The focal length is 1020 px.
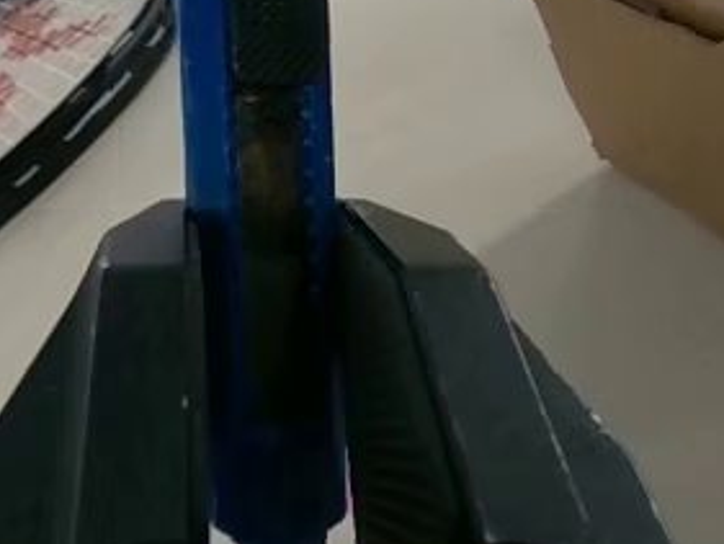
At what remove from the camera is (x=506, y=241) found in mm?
251

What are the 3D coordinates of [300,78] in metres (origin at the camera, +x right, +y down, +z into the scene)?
(-0.006, -0.017, 0.090)

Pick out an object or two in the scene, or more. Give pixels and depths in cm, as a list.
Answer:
- blue cutter (251,91): 8.8 cm

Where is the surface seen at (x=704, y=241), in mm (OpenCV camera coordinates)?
(71, -7, 227)

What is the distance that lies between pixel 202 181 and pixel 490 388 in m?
0.034

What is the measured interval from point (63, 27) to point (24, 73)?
3.9 cm

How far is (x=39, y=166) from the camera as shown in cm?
37.7

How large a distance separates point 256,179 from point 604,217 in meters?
0.169

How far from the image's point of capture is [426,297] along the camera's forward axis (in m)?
0.076

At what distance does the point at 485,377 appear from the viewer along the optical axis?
2.78 inches

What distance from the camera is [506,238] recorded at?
0.827 ft

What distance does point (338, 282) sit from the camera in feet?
0.300

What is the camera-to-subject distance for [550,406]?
2.80 inches

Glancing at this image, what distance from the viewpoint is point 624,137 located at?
236 mm
